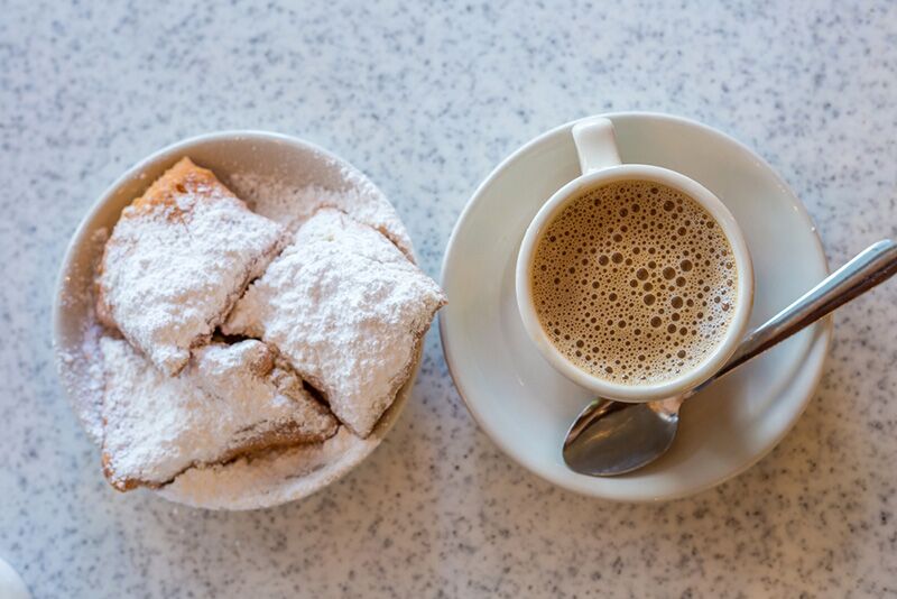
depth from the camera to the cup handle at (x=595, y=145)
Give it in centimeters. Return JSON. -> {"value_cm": 54.1}
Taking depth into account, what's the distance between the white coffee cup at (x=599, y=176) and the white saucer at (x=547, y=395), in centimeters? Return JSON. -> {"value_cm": 9.4}
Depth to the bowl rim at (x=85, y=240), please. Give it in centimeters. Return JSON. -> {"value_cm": 57.8}
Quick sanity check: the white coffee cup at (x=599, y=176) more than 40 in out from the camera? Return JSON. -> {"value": false}
